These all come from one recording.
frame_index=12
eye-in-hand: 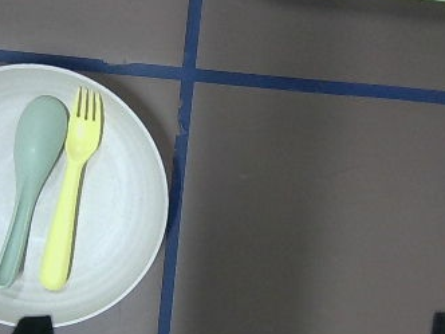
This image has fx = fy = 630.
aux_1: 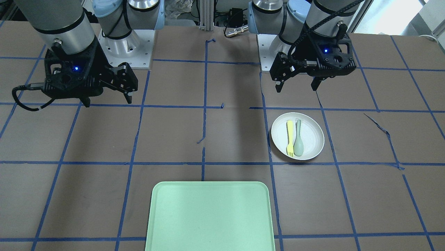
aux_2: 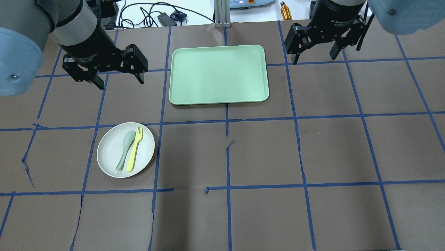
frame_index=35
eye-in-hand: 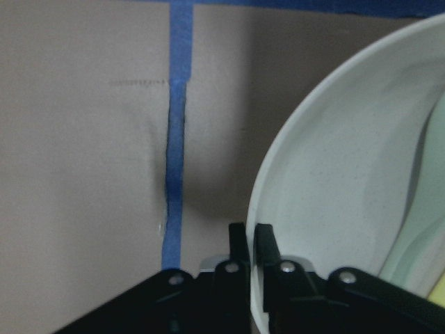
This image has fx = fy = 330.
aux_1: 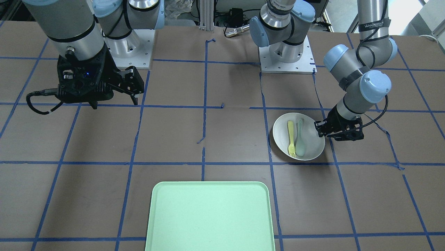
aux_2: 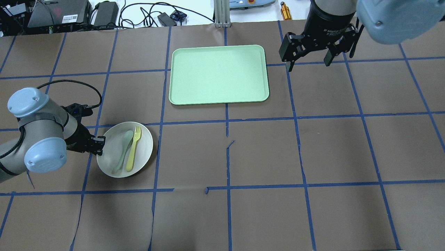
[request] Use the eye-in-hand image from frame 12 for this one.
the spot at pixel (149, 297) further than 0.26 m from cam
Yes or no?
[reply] yes
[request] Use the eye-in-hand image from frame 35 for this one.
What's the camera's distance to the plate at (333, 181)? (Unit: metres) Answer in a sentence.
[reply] The plate at (333, 181) has a depth from the camera of 0.165 m.
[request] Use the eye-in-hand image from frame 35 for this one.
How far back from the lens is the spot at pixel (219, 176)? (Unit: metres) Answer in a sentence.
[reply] The spot at pixel (219, 176) sits 0.174 m from the camera.
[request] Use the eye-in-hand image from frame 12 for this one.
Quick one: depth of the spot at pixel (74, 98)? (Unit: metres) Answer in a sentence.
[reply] The spot at pixel (74, 98) is at a depth of 0.466 m.
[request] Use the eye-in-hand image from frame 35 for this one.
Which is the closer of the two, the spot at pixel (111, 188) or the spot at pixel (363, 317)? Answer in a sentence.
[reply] When the spot at pixel (111, 188) and the spot at pixel (363, 317) are compared by distance to the camera, the closer is the spot at pixel (363, 317).
